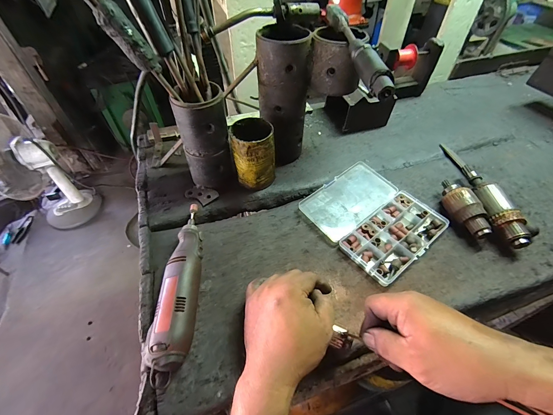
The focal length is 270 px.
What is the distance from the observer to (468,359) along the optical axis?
218mm

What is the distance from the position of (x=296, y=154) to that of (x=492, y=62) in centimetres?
76.7

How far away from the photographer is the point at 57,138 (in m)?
1.636

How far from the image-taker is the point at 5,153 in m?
1.323

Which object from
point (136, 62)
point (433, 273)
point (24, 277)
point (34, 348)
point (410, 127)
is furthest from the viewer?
point (24, 277)

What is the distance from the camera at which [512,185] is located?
53.2cm

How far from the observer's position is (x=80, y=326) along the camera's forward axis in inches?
46.00

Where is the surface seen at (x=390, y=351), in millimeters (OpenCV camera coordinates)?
(109, 138, 255)

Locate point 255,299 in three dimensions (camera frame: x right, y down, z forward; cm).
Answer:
(-2.5, 11.3, 32.6)

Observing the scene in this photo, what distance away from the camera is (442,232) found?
1.483 feet

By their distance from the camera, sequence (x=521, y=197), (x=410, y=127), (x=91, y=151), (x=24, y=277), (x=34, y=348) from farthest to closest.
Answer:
(x=91, y=151) → (x=24, y=277) → (x=34, y=348) → (x=410, y=127) → (x=521, y=197)

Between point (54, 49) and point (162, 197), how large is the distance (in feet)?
6.405

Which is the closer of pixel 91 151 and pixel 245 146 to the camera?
pixel 245 146

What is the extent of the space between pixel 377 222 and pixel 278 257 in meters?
0.181

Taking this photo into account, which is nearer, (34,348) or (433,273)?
(433,273)

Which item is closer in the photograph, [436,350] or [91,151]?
[436,350]

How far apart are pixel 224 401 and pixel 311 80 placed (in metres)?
0.481

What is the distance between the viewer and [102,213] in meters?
1.639

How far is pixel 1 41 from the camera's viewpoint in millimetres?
1217

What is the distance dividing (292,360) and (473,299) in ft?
0.945

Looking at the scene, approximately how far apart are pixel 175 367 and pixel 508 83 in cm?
112.9

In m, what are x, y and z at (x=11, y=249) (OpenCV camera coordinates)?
(-1.733, 0.276, 1.742)

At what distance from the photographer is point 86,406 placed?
1.011 meters
